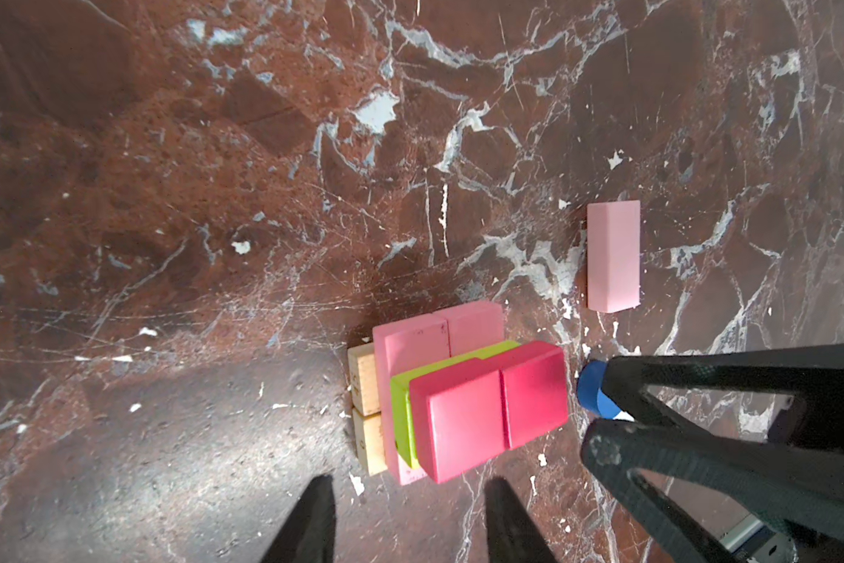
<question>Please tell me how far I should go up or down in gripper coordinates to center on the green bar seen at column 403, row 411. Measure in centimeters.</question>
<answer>down 2.3</answer>
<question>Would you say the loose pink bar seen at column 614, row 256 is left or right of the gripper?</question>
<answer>right</answer>
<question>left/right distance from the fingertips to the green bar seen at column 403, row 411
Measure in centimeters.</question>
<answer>left 0.3</answer>
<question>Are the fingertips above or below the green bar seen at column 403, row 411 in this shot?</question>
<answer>below</answer>
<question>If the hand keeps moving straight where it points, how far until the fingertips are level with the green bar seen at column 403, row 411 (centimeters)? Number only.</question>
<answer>5.1</answer>
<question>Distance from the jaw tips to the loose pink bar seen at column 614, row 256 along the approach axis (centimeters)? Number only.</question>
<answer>15.2</answer>
